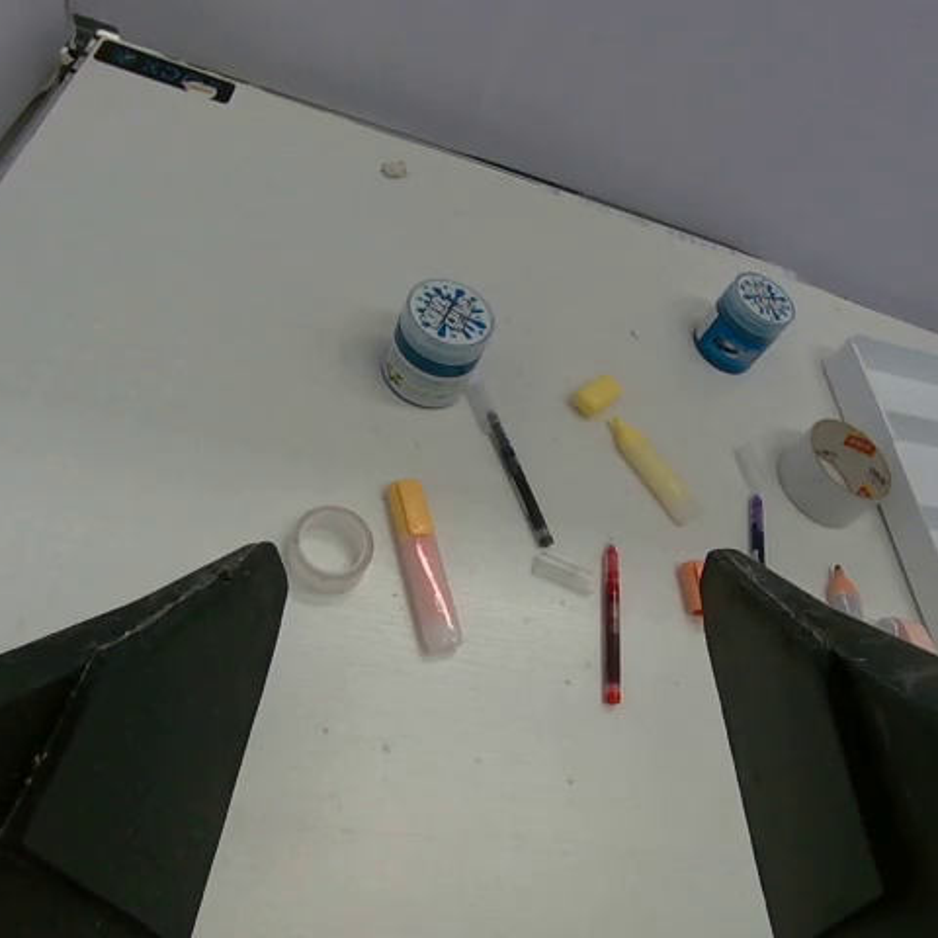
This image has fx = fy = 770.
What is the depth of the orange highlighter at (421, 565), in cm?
50.5
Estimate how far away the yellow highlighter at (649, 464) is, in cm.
61.2
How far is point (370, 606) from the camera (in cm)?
47.0
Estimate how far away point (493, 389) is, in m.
0.60
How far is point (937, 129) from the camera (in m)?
0.76
